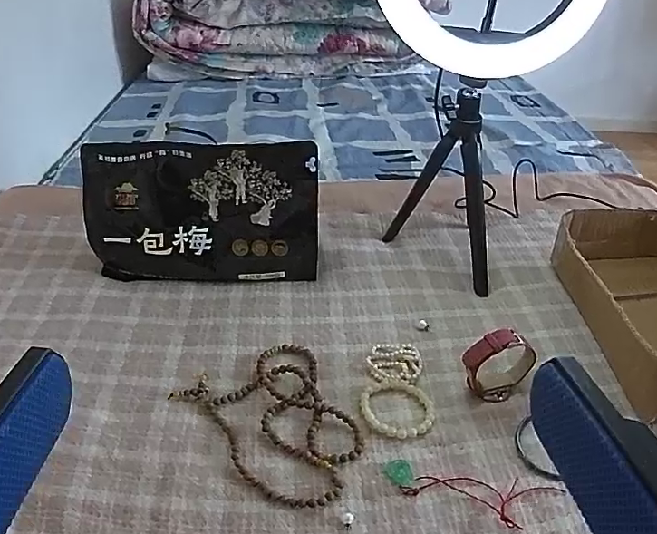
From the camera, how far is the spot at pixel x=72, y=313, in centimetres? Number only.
50.7
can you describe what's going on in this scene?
a bed with a plaid blanket has some jewelry laid out on it, including a long brown bead string, pale bead bracelets, a red-strapped watch and a green pendant on a red cord. behind them are a black package with chinese writing and a ring light on a small tripod, with an open box off to the right. two blue gripper fingers poke in from the left and right edges.
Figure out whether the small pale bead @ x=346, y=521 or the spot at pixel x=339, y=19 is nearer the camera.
small pale bead @ x=346, y=521
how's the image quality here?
it's brightly lit and clear enough to make things out, though a bit soft and grainy, with the ring light blown out to white.
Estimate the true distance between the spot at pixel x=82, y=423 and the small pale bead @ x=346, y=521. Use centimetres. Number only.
21.4
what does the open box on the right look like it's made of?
brown cardboard
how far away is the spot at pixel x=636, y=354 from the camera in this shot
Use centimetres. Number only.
40.4
